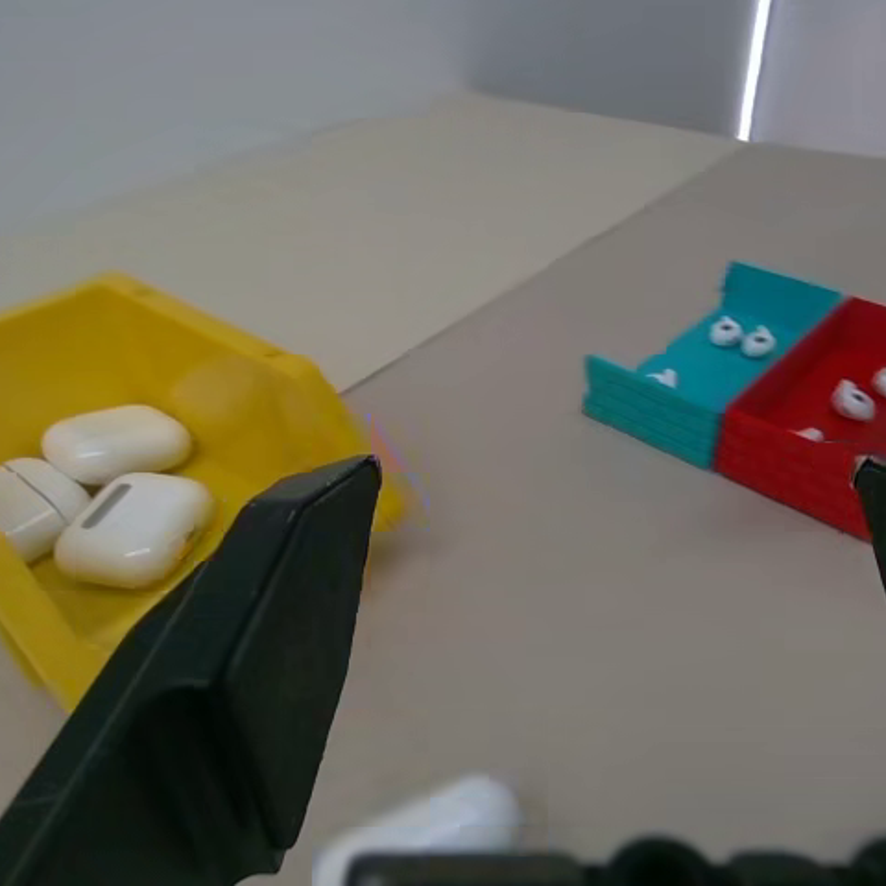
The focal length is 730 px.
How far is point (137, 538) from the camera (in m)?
0.255
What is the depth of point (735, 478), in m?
0.304
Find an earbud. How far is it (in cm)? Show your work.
Location: (853, 405)
Edge pixels: (833, 391), (874, 412)
Apparent span = √((874 - 833)² + (412 - 391)²) = 46 px
Physical span ≈ 2.1 cm
Distance from the camera = focal length · physical span / apparent span = 730 · 2.1 / 46 = 33.3 cm
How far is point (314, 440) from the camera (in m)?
0.253
